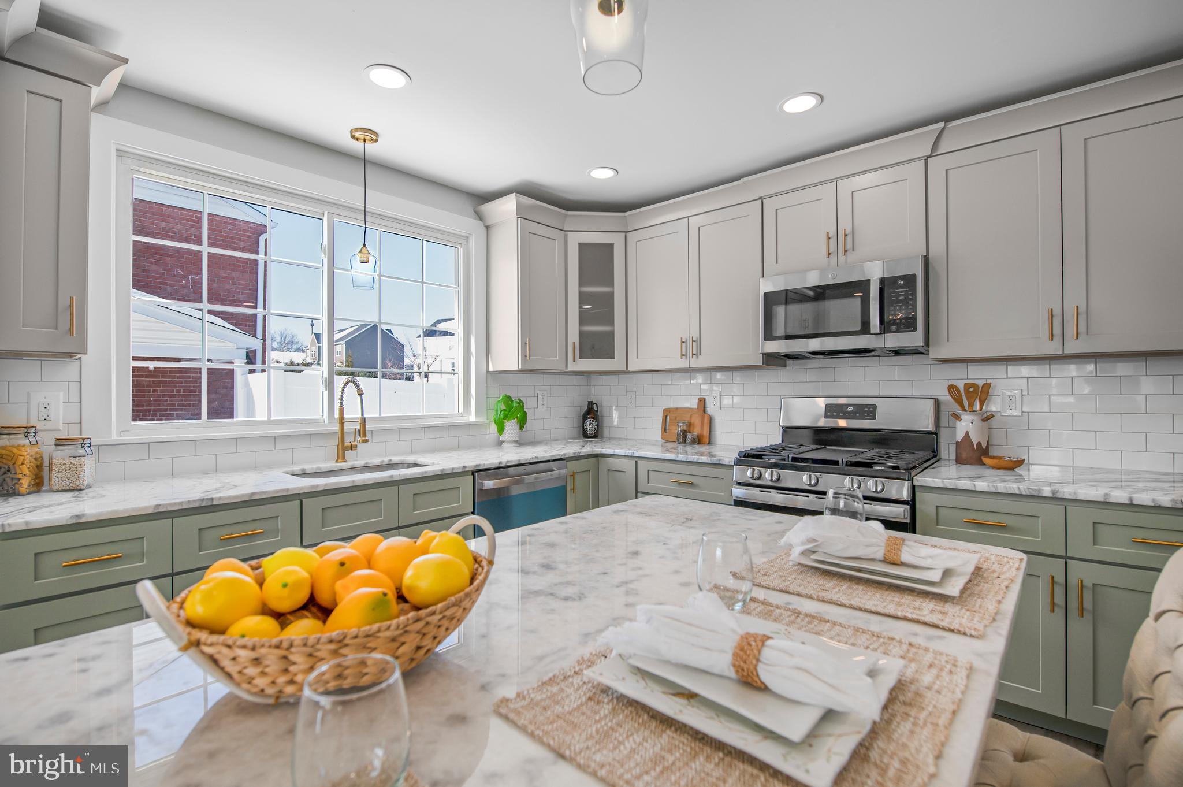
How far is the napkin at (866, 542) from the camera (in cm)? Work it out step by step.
Edges: (781, 542), (974, 560)
Real size: about 37.1 cm
Apparent size = sqrt((974 - 781)^2 + (560 - 542)^2) = 194 px
Focal length: about 530 px
Distance = focal length * real size / apparent size = 530 * 37.1 / 194 = 101.4 cm
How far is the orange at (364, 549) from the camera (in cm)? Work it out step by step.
Edges: (381, 535), (363, 557)
Real size: about 4.1 cm
Apparent size = sqrt((381 - 363)^2 + (557 - 535)^2) = 28 px
Distance = focal length * real size / apparent size = 530 * 4.1 / 28 = 77.6 cm
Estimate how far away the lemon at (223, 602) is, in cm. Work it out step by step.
Edges: (184, 603), (263, 603)
Real size: about 8.4 cm
Apparent size = 263 - 184 = 79 px
Distance = focal length * real size / apparent size = 530 * 8.4 / 79 = 56.4 cm
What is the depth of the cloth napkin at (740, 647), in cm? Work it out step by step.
Edges: (602, 633), (881, 706)
Real size: about 30.4 cm
Apparent size = sqrt((881 - 602)^2 + (706 - 633)^2) = 288 px
Distance = focal length * real size / apparent size = 530 * 30.4 / 288 = 55.9 cm
